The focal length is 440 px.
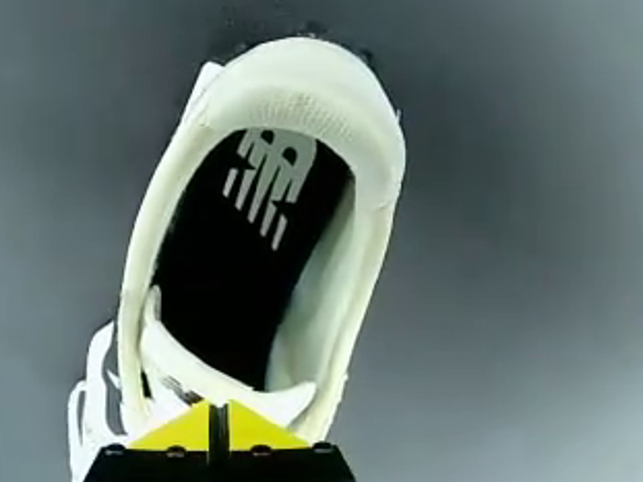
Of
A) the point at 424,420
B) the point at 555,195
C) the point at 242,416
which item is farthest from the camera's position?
the point at 424,420

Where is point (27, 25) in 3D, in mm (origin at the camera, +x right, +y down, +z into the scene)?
(-142, -112, 164)

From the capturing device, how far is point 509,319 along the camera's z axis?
249 mm

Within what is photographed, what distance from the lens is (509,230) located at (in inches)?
9.15

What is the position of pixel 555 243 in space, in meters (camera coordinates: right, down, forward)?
(0.144, 0.002, 0.240)

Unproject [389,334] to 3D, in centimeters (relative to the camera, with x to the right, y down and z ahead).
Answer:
(3.9, 5.1, 23.8)

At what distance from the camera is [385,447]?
263mm

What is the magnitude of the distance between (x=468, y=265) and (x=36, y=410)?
28.0 cm

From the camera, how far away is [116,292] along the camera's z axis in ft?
0.687

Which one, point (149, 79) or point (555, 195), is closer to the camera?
point (149, 79)

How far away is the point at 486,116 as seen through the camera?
21.3 cm

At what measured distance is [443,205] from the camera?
22.2 centimetres

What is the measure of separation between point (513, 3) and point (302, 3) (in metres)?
0.119

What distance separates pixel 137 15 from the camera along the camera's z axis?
0.570 ft

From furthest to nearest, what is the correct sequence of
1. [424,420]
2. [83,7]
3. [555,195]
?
[424,420] → [555,195] → [83,7]

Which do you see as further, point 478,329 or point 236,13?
point 478,329

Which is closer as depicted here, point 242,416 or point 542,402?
point 242,416

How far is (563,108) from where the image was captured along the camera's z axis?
0.218m

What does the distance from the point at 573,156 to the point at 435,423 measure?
18.4 cm

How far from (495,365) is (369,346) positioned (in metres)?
0.090

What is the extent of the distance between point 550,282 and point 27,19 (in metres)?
0.331

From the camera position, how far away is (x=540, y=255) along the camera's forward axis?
24.0 cm

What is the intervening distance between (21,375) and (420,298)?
244 mm
